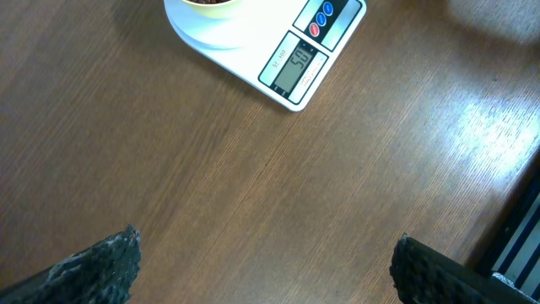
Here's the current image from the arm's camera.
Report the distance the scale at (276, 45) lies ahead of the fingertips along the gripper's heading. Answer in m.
0.260 m.
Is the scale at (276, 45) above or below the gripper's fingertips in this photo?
Above.
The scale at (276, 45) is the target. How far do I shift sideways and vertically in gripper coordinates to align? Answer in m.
0.007 m to the right, 0.045 m up.
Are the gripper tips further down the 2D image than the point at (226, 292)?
Nope.
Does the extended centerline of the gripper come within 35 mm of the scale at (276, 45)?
Nope.
